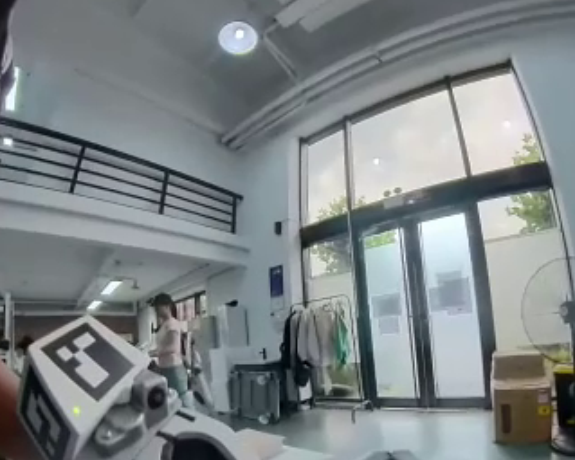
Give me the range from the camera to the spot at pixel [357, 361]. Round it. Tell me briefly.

3.2 meters from the camera.

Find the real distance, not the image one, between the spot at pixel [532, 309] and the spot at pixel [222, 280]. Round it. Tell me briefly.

The distance is about 4.9 meters.

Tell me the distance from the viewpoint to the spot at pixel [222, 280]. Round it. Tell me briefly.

Around 5.3 meters.

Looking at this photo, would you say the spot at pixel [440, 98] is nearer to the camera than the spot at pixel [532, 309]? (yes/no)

No

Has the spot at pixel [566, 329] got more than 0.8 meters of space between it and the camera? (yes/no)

Yes

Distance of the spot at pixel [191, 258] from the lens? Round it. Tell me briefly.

Maybe 4.6 meters.

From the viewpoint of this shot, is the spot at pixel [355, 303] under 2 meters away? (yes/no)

No

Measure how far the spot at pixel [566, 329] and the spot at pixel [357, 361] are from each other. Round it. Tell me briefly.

2.6 meters

